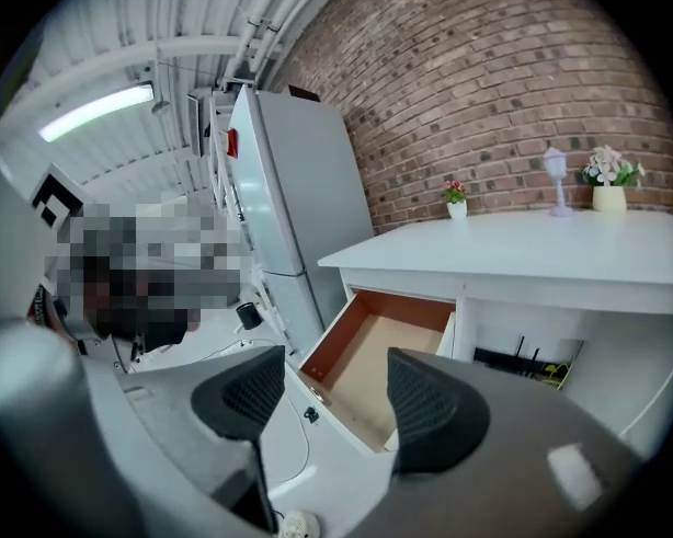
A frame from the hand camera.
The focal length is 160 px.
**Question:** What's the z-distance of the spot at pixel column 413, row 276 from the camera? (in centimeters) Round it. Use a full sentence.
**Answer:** The spot at pixel column 413, row 276 has a depth from the camera of 32 centimeters.

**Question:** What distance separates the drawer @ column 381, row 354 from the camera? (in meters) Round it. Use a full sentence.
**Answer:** The camera is separated from the drawer @ column 381, row 354 by 0.42 meters.

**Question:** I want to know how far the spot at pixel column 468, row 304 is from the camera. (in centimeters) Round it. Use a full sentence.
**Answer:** From the viewpoint of this photo, the spot at pixel column 468, row 304 is 27 centimeters away.

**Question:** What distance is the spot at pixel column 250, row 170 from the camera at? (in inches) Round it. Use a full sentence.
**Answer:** The distance between the lens and the spot at pixel column 250, row 170 is 24 inches.

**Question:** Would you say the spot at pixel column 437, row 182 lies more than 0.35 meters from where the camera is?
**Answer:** Yep.

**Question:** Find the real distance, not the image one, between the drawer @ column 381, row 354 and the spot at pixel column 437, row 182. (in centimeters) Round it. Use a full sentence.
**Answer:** The Euclidean distance from the drawer @ column 381, row 354 to the spot at pixel column 437, row 182 measures 75 centimeters.

